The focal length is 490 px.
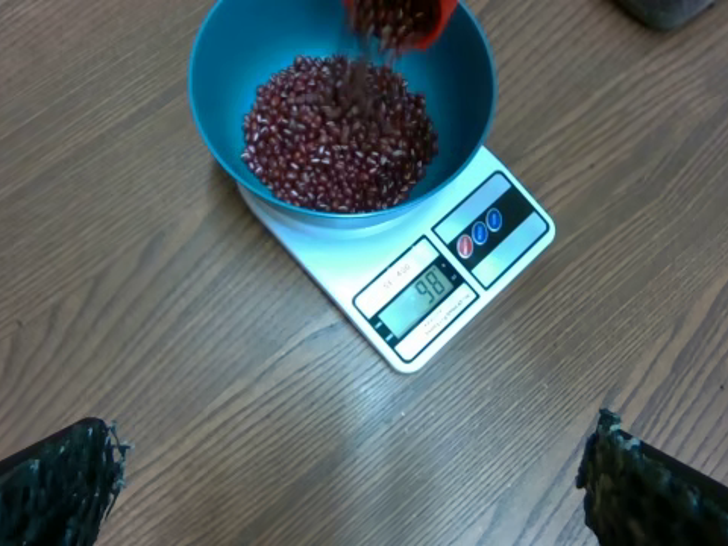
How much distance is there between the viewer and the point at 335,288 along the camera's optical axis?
12.53 inches

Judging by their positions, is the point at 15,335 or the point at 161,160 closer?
the point at 15,335

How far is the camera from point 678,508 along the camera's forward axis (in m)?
0.070

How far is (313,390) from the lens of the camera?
32.1 centimetres

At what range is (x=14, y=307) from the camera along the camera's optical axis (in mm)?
323

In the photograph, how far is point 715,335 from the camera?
34.6 cm

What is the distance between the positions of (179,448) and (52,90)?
0.931ft

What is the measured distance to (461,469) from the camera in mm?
314

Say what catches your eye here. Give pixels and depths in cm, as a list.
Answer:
- white scale [520,243]: 33.9 cm

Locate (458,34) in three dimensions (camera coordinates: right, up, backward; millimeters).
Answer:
(56, 141, -291)

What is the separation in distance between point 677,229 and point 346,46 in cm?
27.5

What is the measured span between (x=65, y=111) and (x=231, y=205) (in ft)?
0.487

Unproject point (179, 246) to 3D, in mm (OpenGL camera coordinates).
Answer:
(-129, 18, -341)

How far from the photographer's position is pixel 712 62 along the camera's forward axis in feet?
1.338

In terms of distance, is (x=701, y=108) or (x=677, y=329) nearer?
(x=677, y=329)

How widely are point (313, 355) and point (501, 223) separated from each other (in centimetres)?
15.6

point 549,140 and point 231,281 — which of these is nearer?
point 231,281

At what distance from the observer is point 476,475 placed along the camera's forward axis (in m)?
0.314
